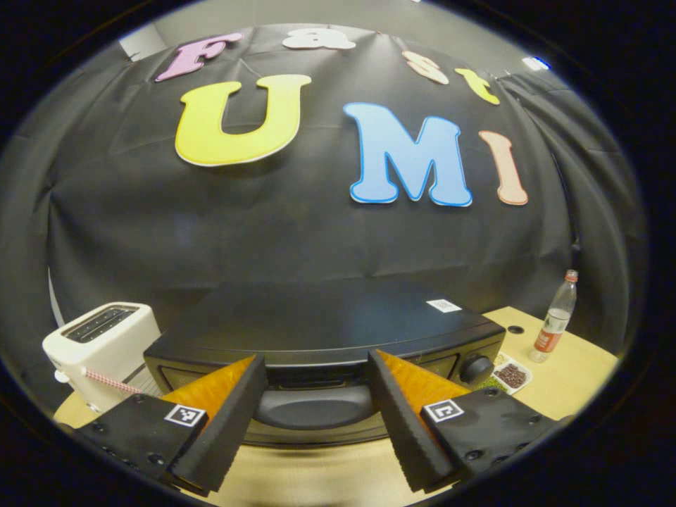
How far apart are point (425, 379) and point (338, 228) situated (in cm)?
40.8

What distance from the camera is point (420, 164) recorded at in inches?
19.99

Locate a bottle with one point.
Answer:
(555,320)

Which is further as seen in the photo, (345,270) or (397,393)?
(345,270)

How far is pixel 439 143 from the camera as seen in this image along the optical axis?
1.691 feet

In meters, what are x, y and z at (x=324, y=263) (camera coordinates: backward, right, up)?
(-0.484, -0.028, -0.025)

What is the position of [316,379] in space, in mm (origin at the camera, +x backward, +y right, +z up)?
(-143, -13, -107)

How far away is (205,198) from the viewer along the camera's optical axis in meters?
0.401

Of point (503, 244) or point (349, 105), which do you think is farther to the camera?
point (503, 244)

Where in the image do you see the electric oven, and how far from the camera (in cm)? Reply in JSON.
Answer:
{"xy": [323, 338], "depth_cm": 18.5}

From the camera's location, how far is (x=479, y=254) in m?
0.571

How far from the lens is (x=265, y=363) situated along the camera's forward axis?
0.455 feet

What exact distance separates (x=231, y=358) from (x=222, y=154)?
45.2 centimetres

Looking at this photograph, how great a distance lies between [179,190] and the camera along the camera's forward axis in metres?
0.381

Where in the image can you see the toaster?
(101, 344)

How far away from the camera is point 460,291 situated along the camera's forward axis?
0.567 meters

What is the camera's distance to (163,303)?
0.408m

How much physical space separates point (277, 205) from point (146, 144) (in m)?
0.410

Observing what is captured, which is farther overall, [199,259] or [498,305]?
[498,305]

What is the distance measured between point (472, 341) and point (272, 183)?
1.490 feet
